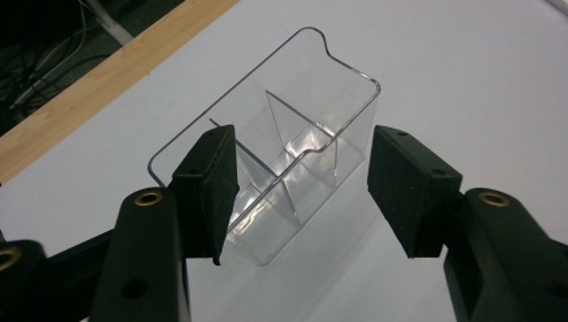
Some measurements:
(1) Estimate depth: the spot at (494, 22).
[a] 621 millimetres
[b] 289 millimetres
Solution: b
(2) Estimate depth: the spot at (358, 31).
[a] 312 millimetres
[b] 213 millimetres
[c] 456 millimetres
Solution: a
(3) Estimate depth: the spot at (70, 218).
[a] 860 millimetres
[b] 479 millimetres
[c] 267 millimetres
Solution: c
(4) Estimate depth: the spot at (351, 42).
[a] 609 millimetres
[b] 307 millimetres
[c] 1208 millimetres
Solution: b
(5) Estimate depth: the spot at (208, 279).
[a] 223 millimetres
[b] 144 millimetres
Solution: a
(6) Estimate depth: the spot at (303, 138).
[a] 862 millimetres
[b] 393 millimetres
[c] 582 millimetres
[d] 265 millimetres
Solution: d
